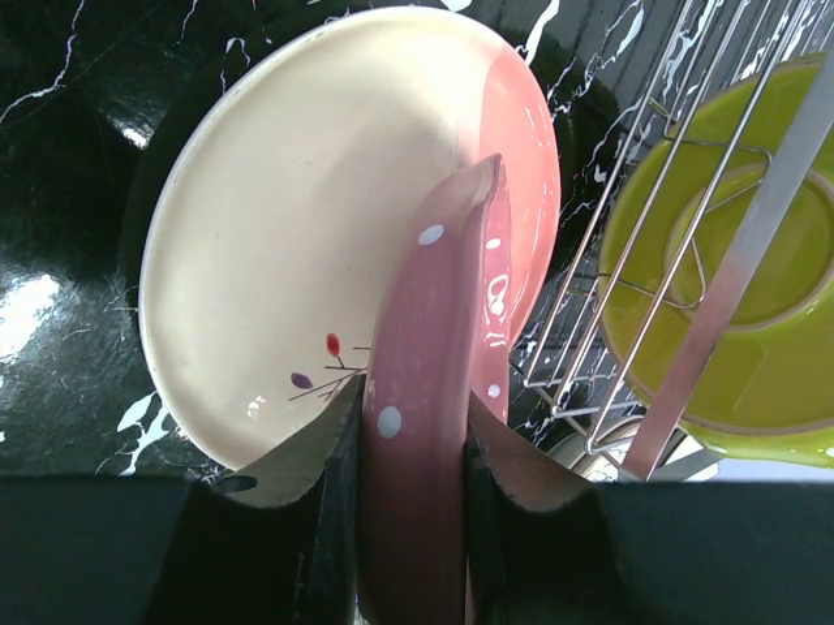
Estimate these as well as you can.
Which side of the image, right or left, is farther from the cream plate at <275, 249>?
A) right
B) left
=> A
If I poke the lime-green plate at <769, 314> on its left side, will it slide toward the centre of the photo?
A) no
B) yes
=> A
